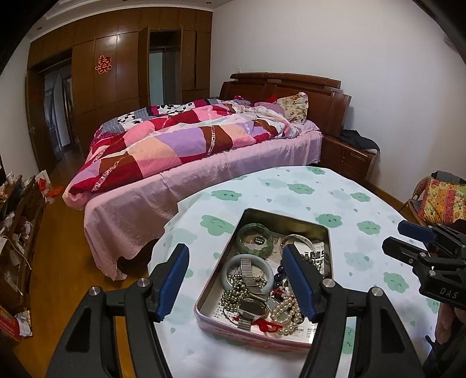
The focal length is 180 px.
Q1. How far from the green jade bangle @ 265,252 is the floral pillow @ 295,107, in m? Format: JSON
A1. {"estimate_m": 1.773}

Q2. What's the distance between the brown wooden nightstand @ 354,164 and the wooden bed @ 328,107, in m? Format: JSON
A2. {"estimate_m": 0.633}

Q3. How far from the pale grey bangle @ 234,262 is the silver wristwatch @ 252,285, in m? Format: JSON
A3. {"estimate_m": 0.051}

